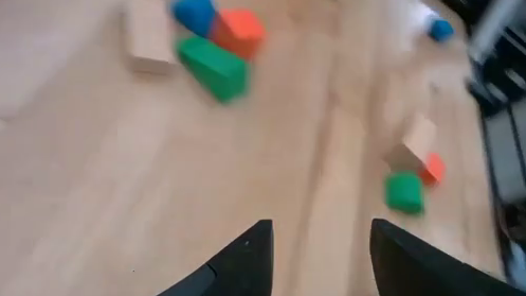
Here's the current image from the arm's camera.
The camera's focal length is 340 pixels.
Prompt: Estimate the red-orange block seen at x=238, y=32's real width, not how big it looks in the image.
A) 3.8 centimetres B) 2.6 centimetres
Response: A

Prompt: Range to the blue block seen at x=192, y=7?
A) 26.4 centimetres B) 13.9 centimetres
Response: A

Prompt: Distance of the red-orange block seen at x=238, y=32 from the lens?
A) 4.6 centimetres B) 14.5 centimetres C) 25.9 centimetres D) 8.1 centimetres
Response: C

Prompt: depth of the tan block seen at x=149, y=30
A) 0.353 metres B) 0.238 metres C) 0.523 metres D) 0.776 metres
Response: B

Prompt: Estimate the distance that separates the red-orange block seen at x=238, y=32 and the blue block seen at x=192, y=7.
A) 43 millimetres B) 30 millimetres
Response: A

